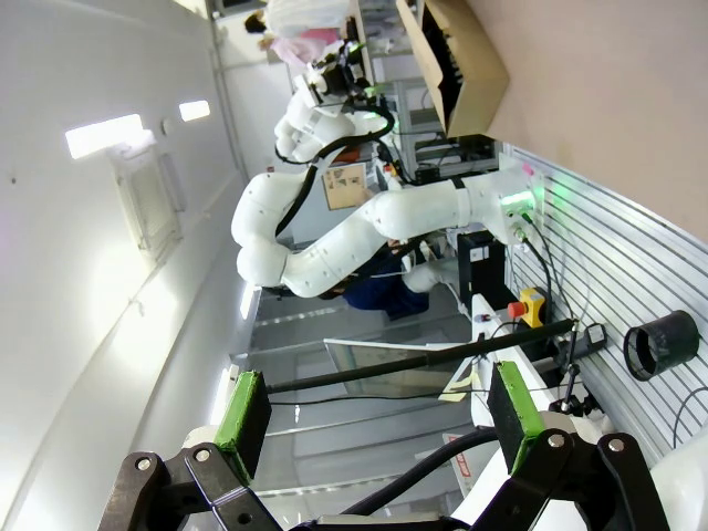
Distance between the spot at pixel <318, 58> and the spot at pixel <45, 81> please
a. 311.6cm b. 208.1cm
a.

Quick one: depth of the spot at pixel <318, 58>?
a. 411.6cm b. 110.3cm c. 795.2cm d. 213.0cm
a.

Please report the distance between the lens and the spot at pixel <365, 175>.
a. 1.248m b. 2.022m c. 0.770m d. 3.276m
d.

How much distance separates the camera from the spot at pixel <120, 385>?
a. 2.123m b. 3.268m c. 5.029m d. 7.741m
a.

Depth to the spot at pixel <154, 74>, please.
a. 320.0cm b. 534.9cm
a.

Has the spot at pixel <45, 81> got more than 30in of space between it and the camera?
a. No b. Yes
b.

